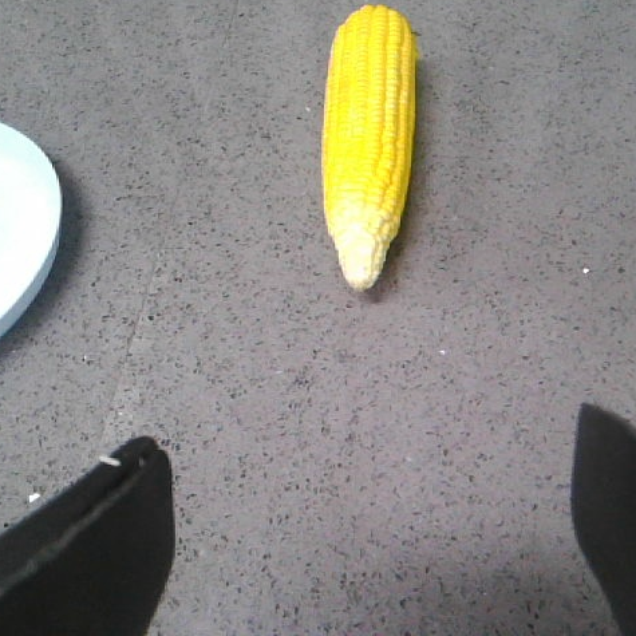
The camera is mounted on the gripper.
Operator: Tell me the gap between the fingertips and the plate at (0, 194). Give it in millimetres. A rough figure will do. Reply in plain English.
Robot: Around 331 mm to the plate at (0, 194).
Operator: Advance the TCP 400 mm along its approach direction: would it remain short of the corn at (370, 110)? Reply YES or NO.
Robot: NO
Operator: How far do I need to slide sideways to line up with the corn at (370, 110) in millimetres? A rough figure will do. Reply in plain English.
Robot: Just about 2 mm left.
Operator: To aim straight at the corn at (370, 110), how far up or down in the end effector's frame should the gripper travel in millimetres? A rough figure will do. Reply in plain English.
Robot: It's 43 mm up.
